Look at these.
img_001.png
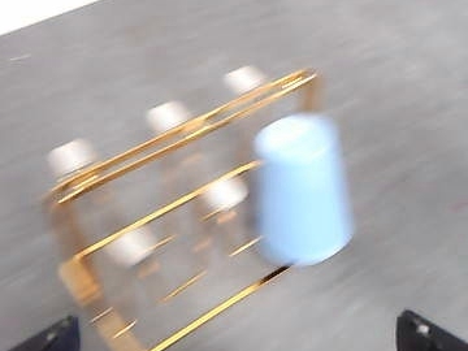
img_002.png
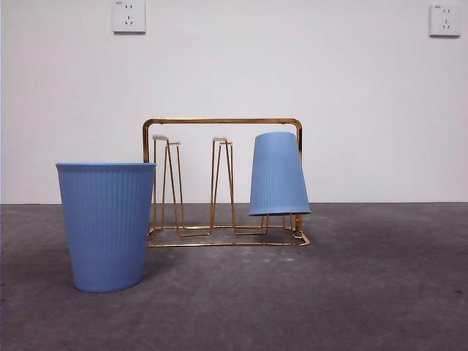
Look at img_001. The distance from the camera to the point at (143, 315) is 53 cm.
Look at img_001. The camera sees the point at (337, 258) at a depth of 57 cm.
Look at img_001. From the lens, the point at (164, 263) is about 56 cm away.
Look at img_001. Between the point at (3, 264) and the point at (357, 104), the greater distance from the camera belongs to the point at (357, 104).
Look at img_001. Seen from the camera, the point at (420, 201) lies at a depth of 62 cm.
